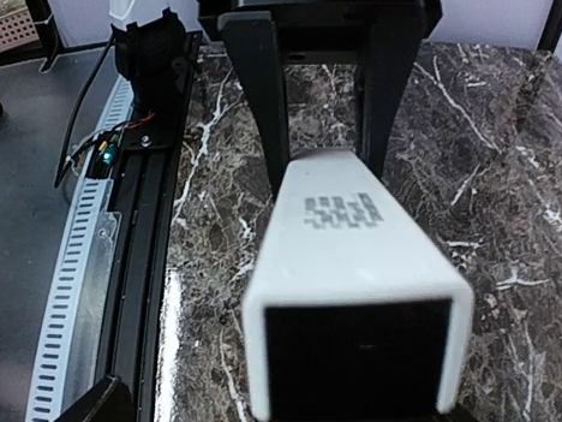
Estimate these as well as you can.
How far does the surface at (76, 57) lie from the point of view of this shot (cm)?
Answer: ~66.0 cm
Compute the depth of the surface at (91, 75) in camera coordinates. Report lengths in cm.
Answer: ~57.0 cm
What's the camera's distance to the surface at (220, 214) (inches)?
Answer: ~17.6 in
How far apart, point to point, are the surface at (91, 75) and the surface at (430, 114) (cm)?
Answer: ~51.3 cm
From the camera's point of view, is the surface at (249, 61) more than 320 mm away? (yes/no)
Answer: No
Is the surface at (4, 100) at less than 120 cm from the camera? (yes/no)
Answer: Yes
